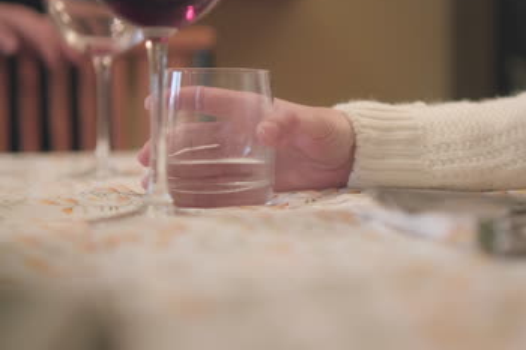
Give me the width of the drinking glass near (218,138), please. around 7.0 centimetres
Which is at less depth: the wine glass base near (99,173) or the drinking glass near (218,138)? the drinking glass
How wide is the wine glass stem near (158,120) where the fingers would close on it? around 0.8 centimetres
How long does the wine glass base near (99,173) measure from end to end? around 6.4 centimetres
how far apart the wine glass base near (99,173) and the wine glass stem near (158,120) around 33.5 centimetres
